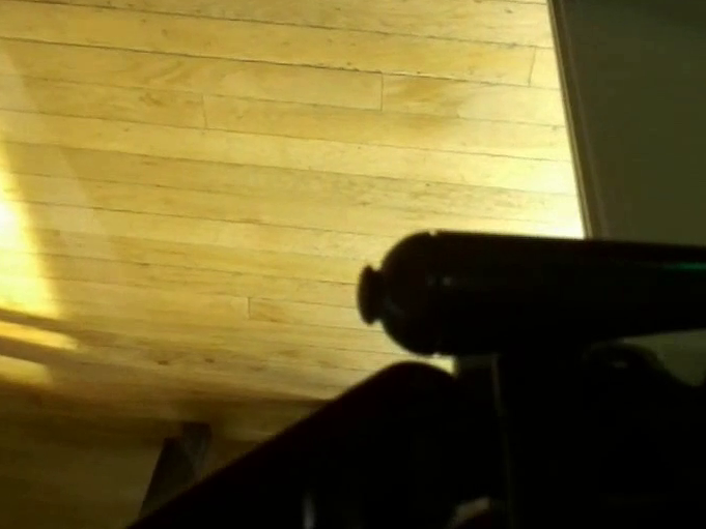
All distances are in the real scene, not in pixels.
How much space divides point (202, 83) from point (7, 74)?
337mm

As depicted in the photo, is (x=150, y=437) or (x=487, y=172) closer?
(x=487, y=172)

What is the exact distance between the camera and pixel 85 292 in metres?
1.69

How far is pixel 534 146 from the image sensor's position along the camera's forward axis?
4.141ft

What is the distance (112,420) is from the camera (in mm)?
2021

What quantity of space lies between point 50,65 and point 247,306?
0.62 meters

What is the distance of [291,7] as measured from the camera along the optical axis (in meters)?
1.15

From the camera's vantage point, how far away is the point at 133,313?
1710 mm

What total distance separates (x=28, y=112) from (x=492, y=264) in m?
1.40

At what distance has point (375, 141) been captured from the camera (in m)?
1.30

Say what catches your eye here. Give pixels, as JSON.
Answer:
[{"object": "dark lever handle", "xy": [599, 290]}]

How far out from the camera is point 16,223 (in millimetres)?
1561

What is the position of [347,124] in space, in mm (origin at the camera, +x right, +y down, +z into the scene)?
(-8, -239, 1286)

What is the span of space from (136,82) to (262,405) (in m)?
0.90

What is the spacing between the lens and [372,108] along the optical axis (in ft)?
4.12

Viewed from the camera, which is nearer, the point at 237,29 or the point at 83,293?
the point at 237,29

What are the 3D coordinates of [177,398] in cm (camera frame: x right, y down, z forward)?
(-42.7, 32.7, 191.2)
